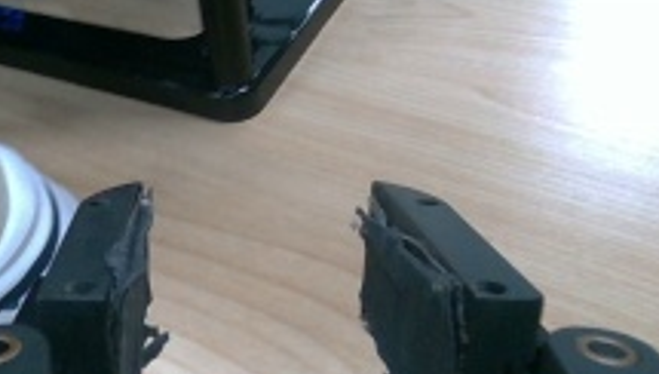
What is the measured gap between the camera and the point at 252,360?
0.18 m

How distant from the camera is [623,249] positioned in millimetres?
211

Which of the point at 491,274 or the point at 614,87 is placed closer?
the point at 491,274

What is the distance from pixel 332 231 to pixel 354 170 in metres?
0.03

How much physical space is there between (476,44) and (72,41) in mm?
170

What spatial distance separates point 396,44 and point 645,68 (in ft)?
0.29

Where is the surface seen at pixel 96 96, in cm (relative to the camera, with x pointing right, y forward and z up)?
(-9.7, 26.7, 3.8)

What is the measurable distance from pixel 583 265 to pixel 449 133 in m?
0.07

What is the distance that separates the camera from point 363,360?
0.18 m

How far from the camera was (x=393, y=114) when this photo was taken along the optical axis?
0.837ft

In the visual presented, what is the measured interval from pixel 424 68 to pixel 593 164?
7.3cm

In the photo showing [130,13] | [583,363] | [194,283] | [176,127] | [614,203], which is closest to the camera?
[583,363]

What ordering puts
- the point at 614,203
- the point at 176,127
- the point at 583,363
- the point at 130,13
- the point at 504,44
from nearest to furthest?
the point at 583,363
the point at 614,203
the point at 176,127
the point at 504,44
the point at 130,13

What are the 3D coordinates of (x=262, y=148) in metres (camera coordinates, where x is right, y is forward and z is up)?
(-0.025, 0.244, 0.014)

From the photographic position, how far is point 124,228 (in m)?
0.09

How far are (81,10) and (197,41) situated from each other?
8.8cm

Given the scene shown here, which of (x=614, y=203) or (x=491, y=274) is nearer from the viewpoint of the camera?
(x=491, y=274)

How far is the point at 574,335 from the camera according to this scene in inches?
3.02

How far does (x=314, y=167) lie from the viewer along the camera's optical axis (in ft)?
0.78

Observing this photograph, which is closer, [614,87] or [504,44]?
[614,87]

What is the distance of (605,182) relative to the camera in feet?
0.76

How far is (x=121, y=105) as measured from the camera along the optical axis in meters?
0.26

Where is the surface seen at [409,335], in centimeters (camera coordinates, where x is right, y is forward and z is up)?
(1.0, 9.0, -1.9)
